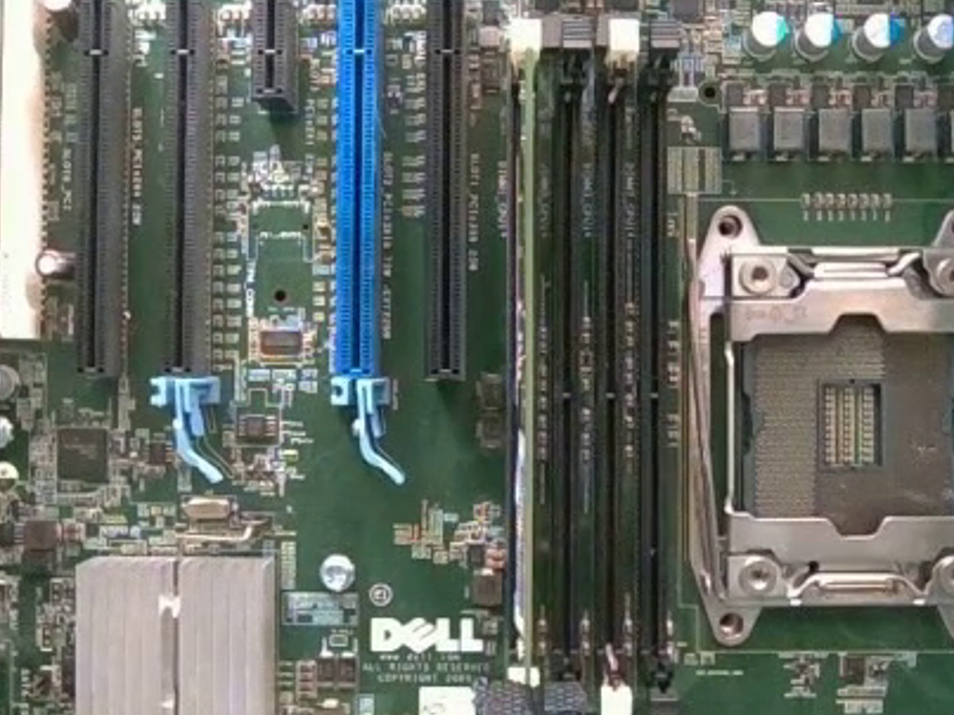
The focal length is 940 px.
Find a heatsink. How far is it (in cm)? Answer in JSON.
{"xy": [173, 630], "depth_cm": 21.5}
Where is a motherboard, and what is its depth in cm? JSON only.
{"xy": [621, 252], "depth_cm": 22.2}
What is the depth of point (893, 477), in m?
0.220
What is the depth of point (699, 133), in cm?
22.5
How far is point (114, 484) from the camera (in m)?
0.224
